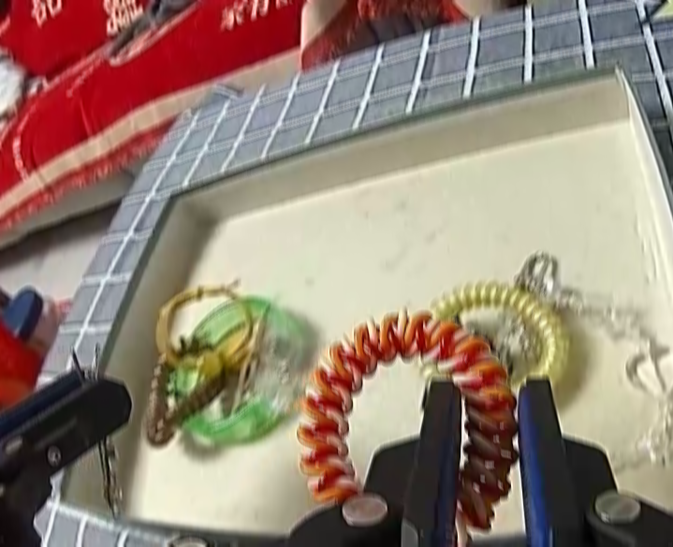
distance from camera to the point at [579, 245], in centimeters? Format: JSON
{"estimate_cm": 23.0}
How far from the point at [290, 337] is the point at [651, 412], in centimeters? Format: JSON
{"estimate_cm": 16.1}
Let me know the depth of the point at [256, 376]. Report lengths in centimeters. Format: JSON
{"estimate_cm": 25.8}
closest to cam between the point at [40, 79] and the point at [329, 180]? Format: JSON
{"estimate": "point at [329, 180]"}
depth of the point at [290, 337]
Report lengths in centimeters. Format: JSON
{"estimate_cm": 26.8}
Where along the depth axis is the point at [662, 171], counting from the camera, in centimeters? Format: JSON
{"estimate_cm": 19.4}
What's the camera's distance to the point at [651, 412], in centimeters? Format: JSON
{"estimate_cm": 17.2}
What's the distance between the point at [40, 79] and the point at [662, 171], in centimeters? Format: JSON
{"estimate_cm": 227.5}
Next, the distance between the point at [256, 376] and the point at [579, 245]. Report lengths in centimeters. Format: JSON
{"estimate_cm": 15.4}
